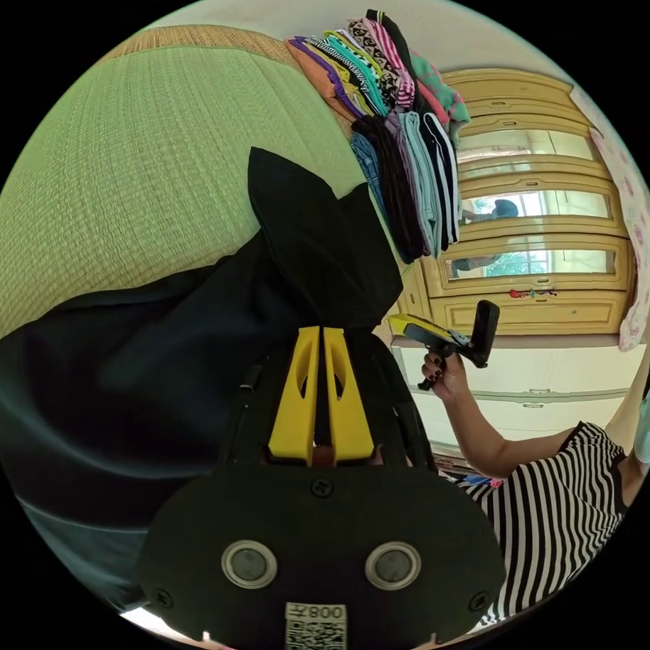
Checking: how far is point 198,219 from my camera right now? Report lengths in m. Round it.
~0.18 metres
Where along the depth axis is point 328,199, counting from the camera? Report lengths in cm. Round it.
~32 centimetres
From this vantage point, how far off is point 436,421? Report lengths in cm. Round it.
~220 centimetres
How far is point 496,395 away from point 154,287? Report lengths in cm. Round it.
~240 centimetres
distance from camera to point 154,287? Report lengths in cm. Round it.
~14 centimetres
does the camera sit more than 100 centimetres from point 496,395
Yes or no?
yes
